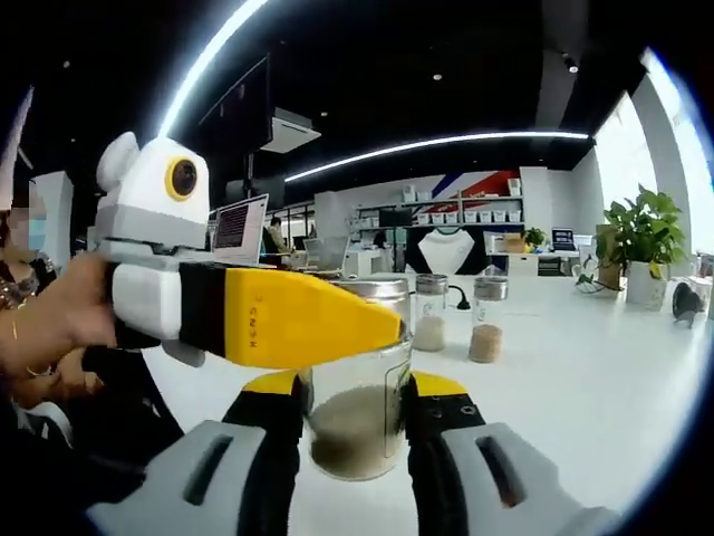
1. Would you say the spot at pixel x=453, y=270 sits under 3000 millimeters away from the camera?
Yes
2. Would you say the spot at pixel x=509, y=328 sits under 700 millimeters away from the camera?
Yes
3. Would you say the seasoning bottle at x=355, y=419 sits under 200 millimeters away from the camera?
Yes
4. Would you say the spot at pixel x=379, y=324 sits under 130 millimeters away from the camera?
Yes
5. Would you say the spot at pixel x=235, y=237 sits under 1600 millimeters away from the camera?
Yes
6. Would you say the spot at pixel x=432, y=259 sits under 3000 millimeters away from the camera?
Yes
